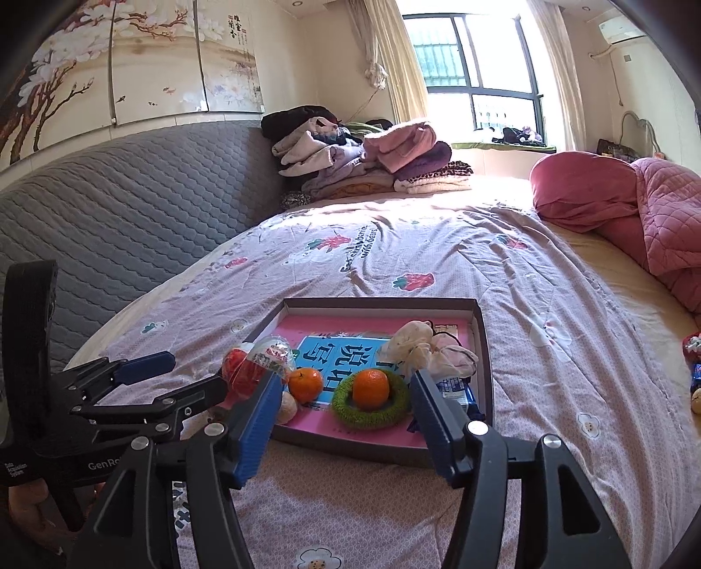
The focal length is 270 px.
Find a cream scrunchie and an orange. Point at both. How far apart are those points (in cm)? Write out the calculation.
Cream scrunchie: pixel (423, 348), depth ≈ 22.9 cm
Orange: pixel (371, 388), depth ≈ 24.0 cm
Gap across the image ≈ 5.9 cm
Depth gap = 24.0 - 22.9 = 1.1 cm
Straight-line distance = √(gap across the image² + depth gap²) = √(5.9² + 1.1²) = 6.0 cm
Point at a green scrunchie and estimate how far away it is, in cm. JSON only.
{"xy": [370, 418], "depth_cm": 22.4}
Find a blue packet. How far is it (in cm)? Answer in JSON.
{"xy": [454, 388], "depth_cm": 22.4}
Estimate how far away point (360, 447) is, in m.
0.196
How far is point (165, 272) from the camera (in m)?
0.748
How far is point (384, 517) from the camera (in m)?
0.158
